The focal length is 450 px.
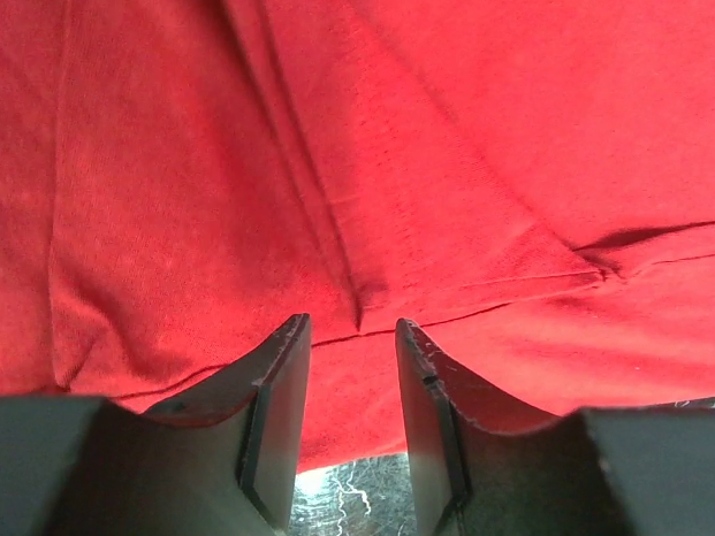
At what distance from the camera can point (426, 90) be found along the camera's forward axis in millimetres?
146

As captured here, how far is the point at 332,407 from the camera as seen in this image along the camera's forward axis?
20.2 cm

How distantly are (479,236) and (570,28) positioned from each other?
0.08 m

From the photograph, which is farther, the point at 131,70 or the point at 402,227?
the point at 402,227

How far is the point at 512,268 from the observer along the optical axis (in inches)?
7.45

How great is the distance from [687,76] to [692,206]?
6.0 cm

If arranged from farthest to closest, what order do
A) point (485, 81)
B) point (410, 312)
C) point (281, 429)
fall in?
point (410, 312), point (485, 81), point (281, 429)

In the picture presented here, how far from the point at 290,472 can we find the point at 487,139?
0.12 metres

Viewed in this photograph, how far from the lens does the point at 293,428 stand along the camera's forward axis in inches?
4.55

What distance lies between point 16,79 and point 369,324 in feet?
0.45

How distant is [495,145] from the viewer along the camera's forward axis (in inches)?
6.35

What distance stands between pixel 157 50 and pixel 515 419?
0.417 feet

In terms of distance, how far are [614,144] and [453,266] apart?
7.8cm

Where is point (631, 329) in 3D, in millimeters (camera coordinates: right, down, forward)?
(142, 32, 230)

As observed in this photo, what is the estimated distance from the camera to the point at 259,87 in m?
0.13

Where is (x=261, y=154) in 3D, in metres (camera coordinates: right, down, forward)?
(-0.030, -0.036, 0.143)

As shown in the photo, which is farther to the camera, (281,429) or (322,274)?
(322,274)

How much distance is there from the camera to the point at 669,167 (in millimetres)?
186

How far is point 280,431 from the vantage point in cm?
9.8

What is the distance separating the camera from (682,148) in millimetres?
183

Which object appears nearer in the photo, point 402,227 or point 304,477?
point 402,227

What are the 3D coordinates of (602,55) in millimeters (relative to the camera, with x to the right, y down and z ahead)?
(86, -74, 156)

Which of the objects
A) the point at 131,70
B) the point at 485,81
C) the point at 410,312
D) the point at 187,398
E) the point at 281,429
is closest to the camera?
the point at 187,398
